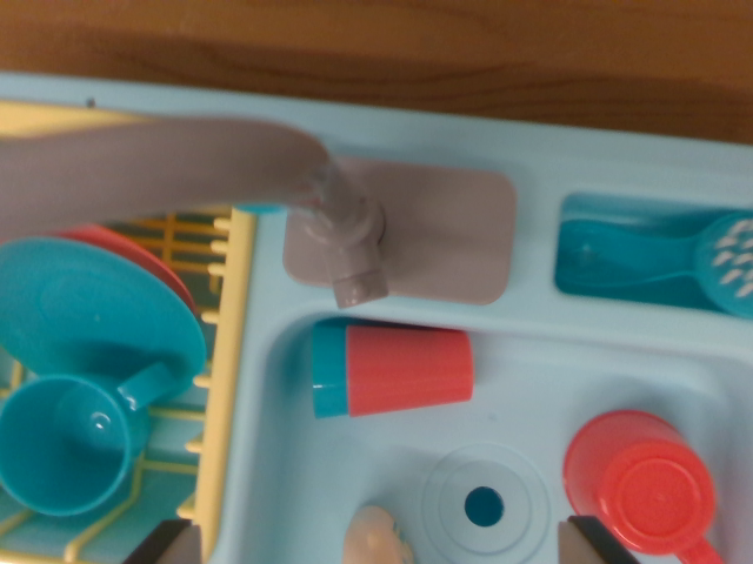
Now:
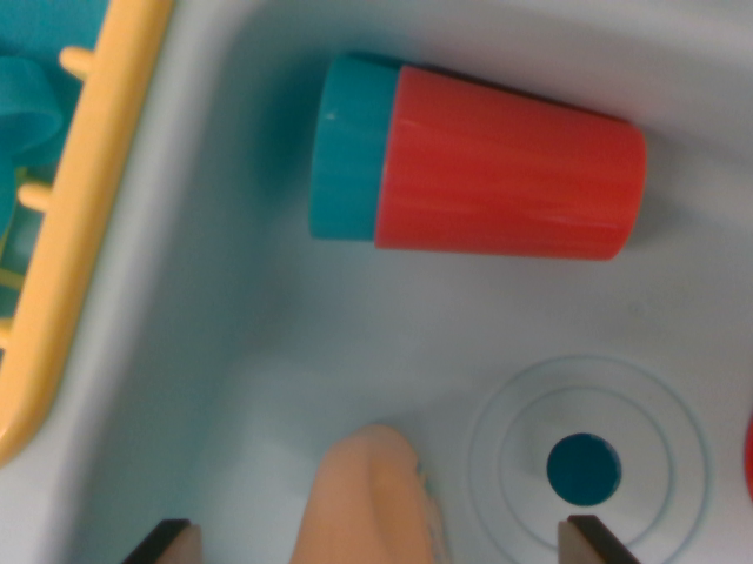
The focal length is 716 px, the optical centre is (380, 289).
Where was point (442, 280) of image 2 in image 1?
[389, 416]
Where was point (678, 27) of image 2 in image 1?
[463, 312]
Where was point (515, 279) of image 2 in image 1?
[428, 409]
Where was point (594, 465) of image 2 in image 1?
[489, 503]
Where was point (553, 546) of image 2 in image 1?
[476, 552]
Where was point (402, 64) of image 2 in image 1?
[346, 324]
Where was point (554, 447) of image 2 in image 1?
[467, 497]
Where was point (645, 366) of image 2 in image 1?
[504, 443]
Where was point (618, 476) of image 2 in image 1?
[502, 506]
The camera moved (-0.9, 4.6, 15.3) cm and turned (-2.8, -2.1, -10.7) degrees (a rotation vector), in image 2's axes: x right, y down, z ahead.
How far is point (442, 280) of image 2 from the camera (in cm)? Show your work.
In image 1: (389, 416)
Lens distortion: small
Corrected for the turn = (389, 416) rotated by (2.8, 2.1, 10.7) degrees = (395, 382)
Parallax in y = 382 − 280 = 102 px
Pixels from centre = 382 − 289 = 93 px
Depth = (focal length × move down − pixels from centre × move ahead) / parallax = (716 × 4.6 − 93 × 15.3) / 102 = (3293.6 − 1422.9) / 102 = 1870.7 / 102 = 18.3 cm
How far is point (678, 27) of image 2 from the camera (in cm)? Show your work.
In image 1: (463, 312)
Lens distortion: small
Corrected for the turn = (463, 312) rotated by (2.8, 2.1, 10.7) degrees = (487, 295)
Parallax in y = 295 − 27 = 268 px
Pixels from centre = 295 − 289 = 6 px
Depth = (focal length × move down − pixels from centre × move ahead) / parallax = (716 × 4.6 − 6 × 15.3) / 268 = (3293.6 − 91.8) / 268 = 3201.8 / 268 = 11.9 cm
